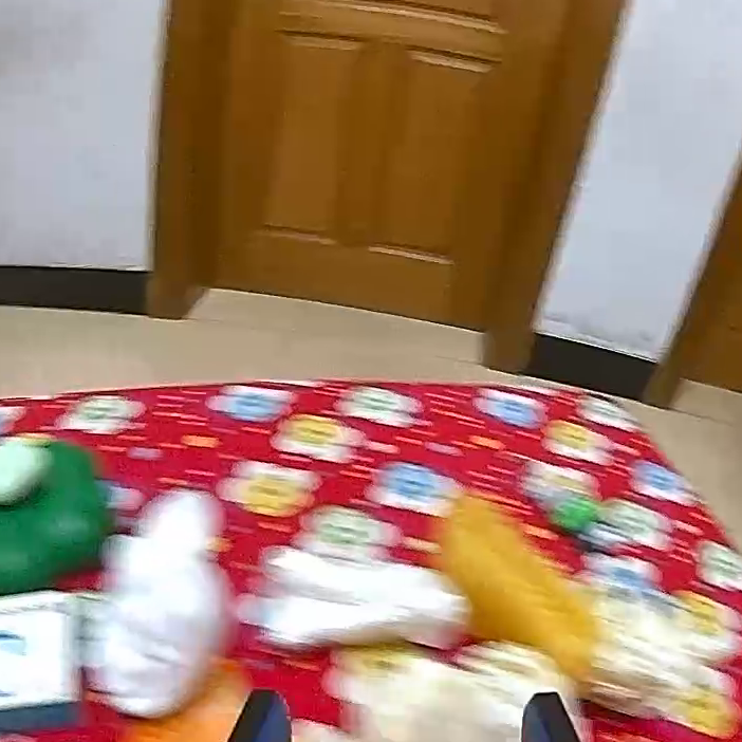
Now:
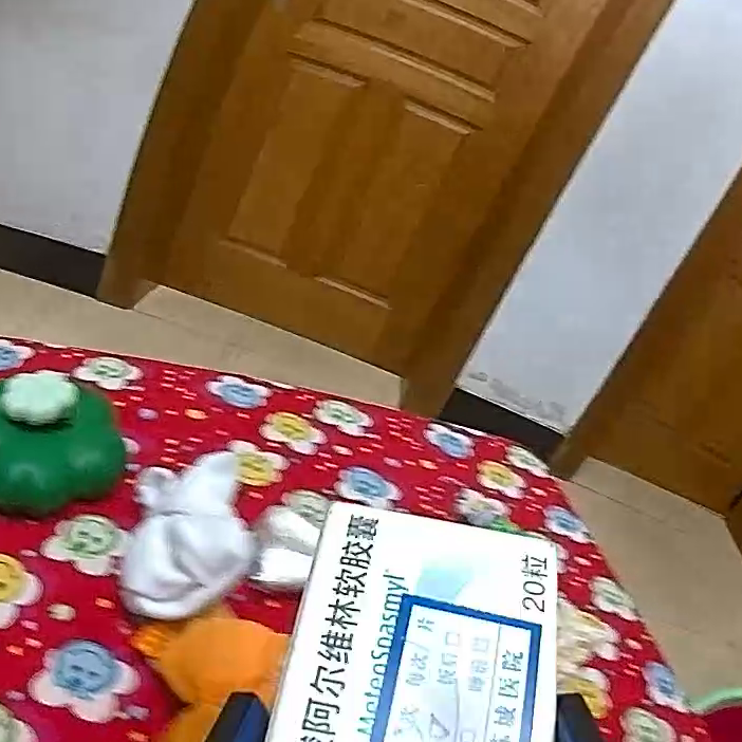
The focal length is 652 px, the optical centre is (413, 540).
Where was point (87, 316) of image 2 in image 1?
[139, 336]
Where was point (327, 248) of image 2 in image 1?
[371, 217]
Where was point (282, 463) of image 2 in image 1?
[307, 479]
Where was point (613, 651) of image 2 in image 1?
[732, 639]
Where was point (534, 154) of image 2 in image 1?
[559, 78]
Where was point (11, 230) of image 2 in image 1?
[46, 270]
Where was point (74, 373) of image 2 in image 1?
[62, 425]
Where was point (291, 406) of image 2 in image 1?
[315, 406]
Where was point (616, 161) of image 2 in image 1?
[645, 67]
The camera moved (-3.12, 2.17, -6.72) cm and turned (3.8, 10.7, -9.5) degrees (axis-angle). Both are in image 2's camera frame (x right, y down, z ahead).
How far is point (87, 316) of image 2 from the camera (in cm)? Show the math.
Same point in image 1: (139, 336)
Lens distortion: too large to triangulate
Depth ≈ 142.0 cm
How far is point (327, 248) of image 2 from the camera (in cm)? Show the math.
Same point in image 1: (371, 217)
Lens distortion: too large to triangulate
Depth ≈ 163.1 cm
